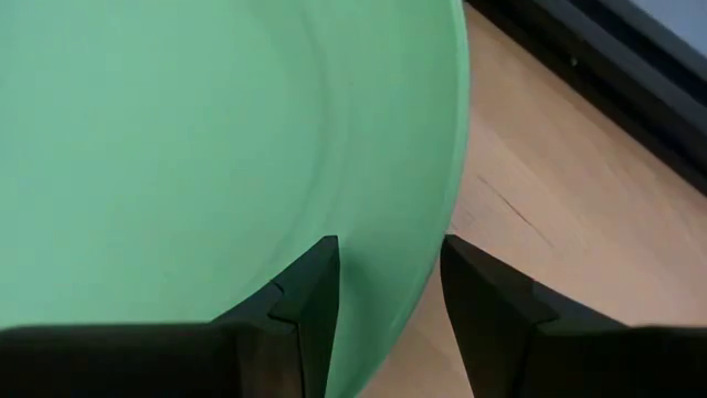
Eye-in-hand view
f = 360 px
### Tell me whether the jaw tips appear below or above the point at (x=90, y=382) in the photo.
above

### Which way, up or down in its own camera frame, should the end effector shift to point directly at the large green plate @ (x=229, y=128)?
up

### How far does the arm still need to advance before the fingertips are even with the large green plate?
2.5 centimetres

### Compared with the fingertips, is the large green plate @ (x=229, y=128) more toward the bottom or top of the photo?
top

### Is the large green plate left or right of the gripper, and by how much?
left: 5.2 centimetres

